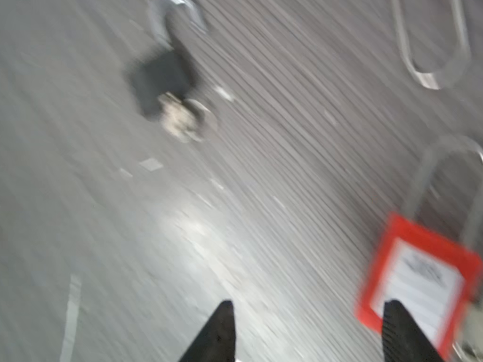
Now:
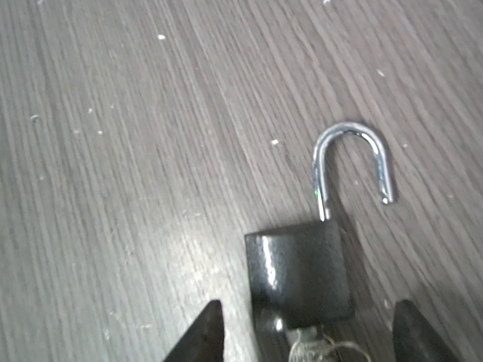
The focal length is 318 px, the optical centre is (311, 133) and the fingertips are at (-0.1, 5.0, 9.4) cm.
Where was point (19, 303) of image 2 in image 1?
[18, 176]
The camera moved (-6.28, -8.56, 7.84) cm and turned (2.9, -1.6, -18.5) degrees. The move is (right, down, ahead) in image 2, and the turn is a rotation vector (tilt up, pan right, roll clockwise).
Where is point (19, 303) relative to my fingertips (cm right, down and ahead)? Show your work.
Match in image 1: (18, 176)
Lens distortion: small
With the camera's turn undone = (18, 176) rotated by (-2.9, 1.6, 18.5) degrees = (33, 99)
Parallax in y = 99 - 303 = -204 px
Pixels from centre = 99 - 133 = -34 px
Depth = (focal length × move down - pixels from centre × move ahead) / parallax = (318 × (-8.56) - (-34) × 7.84) / (-204) = (-2722.08 - (-266.56)) / (-204) = -2455.52 / (-204) = 12.0 cm
Right of the camera ≈ -11.1 cm
Down from the camera ≈ 6.0 cm
Offset = (right, down, depth) - fingertips = (-11.1, 6.0, 12.0) - (-0.1, 5.0, 9.4) = (-11.0, 1.0, 2.6) cm
Is that point where the fingertips would close? no
